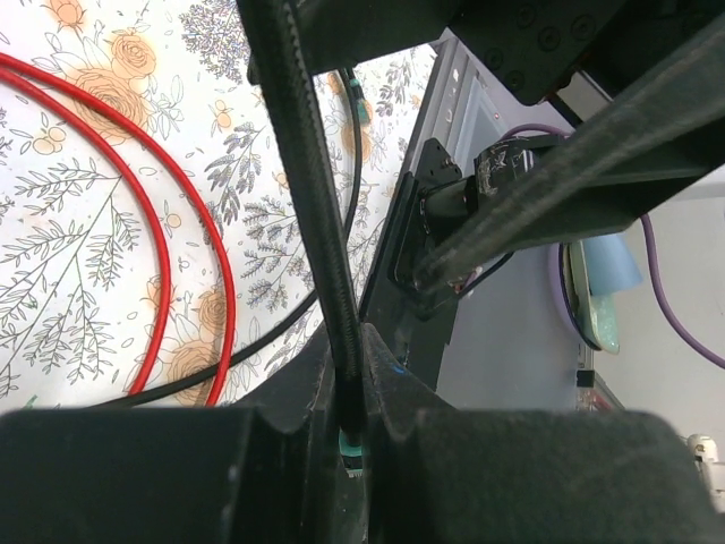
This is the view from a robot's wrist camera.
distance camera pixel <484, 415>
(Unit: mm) 34 mm
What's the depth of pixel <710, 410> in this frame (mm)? 884 mm
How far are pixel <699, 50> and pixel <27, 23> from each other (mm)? 304 mm
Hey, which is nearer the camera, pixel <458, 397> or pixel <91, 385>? pixel <91, 385>
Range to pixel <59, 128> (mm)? 242 mm
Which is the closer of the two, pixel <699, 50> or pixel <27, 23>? pixel <699, 50>
